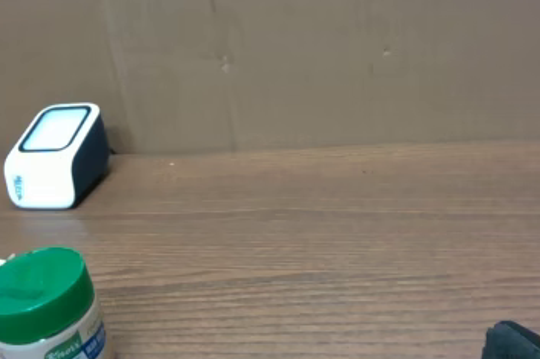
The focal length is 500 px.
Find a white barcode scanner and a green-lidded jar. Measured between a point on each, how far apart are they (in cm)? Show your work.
White barcode scanner: pixel (55, 167), depth ~ 55.6 cm
Green-lidded jar: pixel (34, 295), depth ~ 29.1 cm
Offset across the image ~ 11.5 cm
Depth offset = 55.6 - 29.1 = 26.5 cm
Total distance = sqrt(offset across the image**2 + depth offset**2) = sqrt(11.5**2 + 26.5**2) = 28.9 cm
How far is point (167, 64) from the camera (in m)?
0.640
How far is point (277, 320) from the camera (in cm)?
36.5
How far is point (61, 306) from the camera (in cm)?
29.0
